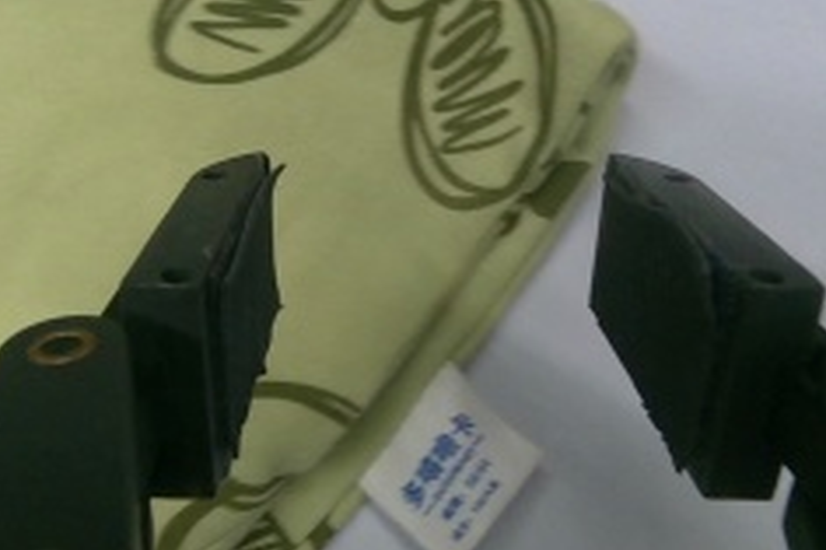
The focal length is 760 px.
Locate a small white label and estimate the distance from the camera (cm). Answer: <449, 464>, 13 cm
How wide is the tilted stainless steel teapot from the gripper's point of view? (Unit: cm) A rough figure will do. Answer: I can't tell, because I don't see any tilted stainless steel teapot.
